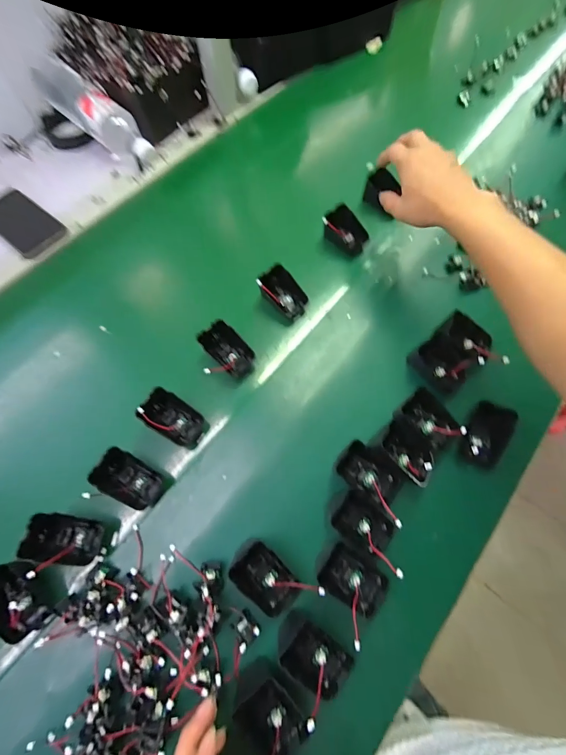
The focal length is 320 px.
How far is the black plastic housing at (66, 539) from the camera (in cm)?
32.7
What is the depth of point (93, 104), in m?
0.533
